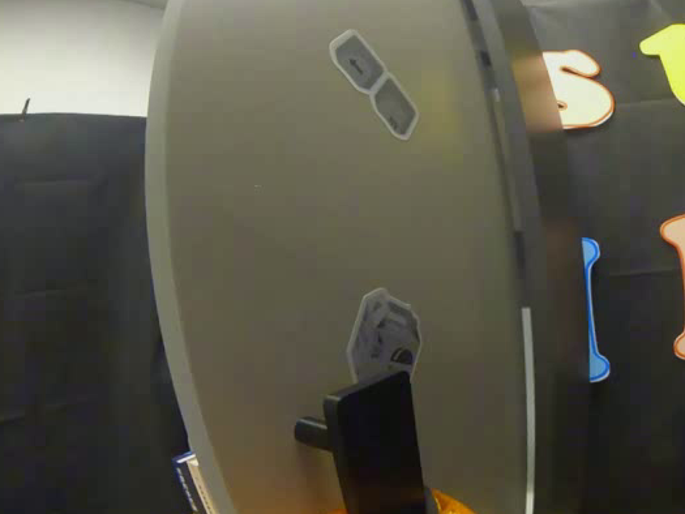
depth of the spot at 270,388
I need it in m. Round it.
0.12 metres
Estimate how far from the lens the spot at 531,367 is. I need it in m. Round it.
0.25 metres
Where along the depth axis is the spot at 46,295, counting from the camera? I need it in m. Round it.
1.18 metres
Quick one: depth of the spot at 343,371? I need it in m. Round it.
0.14 metres
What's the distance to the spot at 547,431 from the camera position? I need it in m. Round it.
0.24 metres
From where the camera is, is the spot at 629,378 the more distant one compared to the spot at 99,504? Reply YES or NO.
NO
